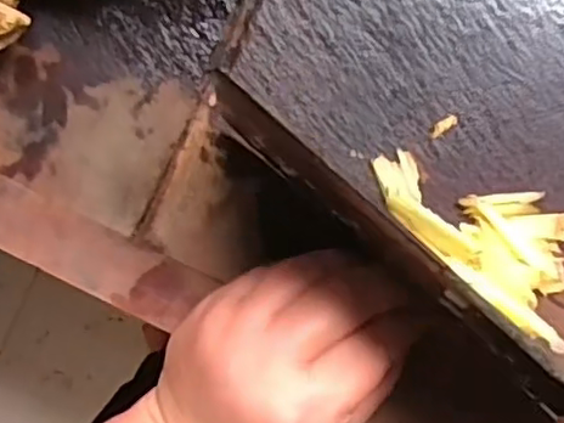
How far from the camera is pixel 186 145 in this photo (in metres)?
0.313

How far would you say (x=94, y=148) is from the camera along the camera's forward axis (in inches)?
12.22

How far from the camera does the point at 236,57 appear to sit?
0.314 m

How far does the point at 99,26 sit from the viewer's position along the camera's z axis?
0.306 m

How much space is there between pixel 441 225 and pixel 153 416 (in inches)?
5.27

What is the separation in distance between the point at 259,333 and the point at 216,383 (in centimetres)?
2.3

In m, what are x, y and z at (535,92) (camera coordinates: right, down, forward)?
(0.099, -0.046, 0.318)

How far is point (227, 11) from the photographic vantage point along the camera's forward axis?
0.313m

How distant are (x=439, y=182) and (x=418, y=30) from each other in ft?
0.200

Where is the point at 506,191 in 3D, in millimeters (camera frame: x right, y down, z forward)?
(89, -8, 319)

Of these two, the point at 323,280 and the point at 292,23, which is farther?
the point at 292,23

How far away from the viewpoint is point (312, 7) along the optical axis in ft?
1.031

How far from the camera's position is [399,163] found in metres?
0.314

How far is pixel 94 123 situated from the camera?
1.022 ft

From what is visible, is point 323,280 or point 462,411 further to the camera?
point 462,411

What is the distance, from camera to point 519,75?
318mm

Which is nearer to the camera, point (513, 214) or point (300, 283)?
point (300, 283)

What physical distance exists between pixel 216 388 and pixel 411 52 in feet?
0.504

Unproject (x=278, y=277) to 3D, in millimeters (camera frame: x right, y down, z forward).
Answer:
(-2, 24, 277)

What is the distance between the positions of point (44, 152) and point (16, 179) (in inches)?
0.63

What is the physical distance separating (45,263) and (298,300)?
0.114 metres
